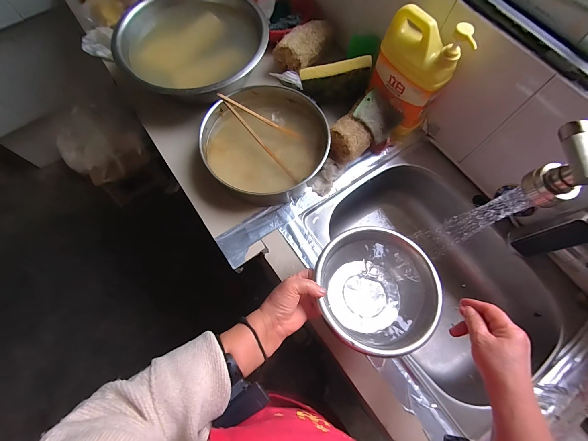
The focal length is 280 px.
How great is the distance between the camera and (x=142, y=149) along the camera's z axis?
1239 millimetres

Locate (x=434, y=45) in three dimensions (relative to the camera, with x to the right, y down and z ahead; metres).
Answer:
(0.248, -0.308, 0.493)

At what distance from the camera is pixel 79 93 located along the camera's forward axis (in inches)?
57.59

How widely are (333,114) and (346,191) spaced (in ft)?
0.650

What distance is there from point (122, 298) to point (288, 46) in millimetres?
1399

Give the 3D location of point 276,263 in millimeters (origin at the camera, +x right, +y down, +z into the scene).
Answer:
(-36, 86, 562)

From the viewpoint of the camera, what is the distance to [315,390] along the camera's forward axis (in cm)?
111.7

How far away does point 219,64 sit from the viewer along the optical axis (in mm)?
742

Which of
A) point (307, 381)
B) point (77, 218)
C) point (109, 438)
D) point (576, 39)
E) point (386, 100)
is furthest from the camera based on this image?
point (77, 218)

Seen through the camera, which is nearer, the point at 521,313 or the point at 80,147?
the point at 521,313

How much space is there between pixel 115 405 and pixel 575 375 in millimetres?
719

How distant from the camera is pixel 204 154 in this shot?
1.916 feet

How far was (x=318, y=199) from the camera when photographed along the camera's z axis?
2.018ft

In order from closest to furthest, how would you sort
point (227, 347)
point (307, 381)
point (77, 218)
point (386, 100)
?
1. point (227, 347)
2. point (386, 100)
3. point (307, 381)
4. point (77, 218)

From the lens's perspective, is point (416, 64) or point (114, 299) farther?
point (114, 299)

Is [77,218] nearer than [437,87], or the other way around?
[437,87]

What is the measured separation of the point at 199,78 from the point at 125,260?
1.206 metres

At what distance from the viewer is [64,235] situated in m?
1.516

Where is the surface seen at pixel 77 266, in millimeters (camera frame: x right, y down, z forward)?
(-1094, 232, 1414)

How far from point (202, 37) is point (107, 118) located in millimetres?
811

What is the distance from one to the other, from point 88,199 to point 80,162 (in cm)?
26.2

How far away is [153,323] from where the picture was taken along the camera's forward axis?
1449 mm

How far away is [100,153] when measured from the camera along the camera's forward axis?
1.329 meters
